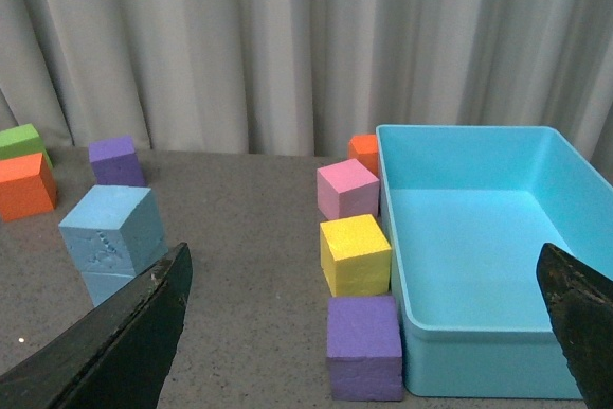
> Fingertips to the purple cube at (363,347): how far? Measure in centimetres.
Approx. 25.5 cm
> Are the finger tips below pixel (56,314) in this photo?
No
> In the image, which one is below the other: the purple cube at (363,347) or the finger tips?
The purple cube at (363,347)
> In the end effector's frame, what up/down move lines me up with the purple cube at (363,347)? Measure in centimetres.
21.7 cm down
